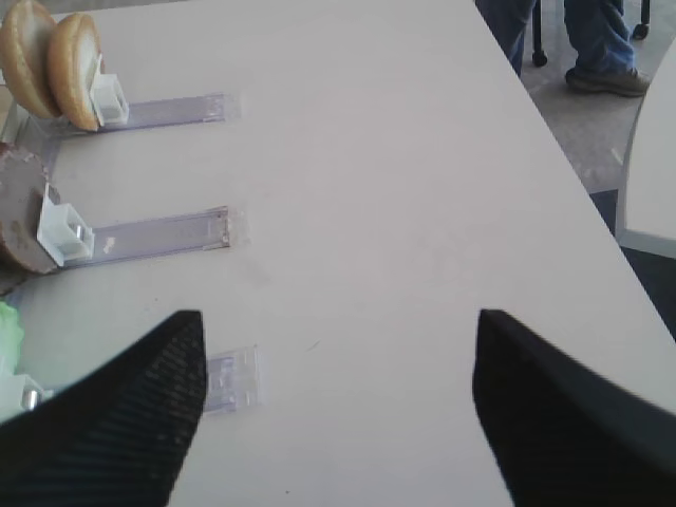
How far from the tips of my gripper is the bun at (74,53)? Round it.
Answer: 16 in
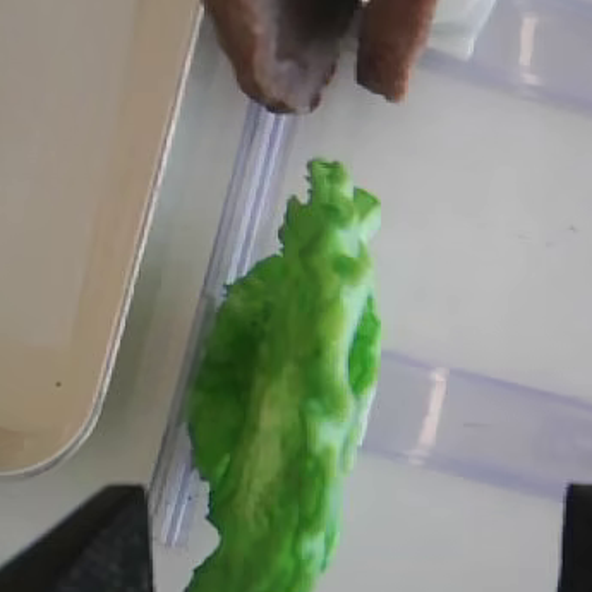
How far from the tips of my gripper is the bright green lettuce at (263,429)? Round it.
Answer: 4 in
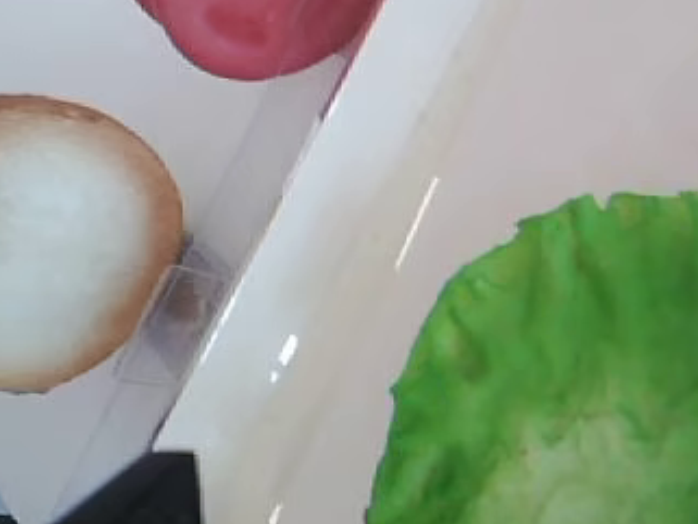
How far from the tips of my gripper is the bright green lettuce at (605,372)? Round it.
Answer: 3 in
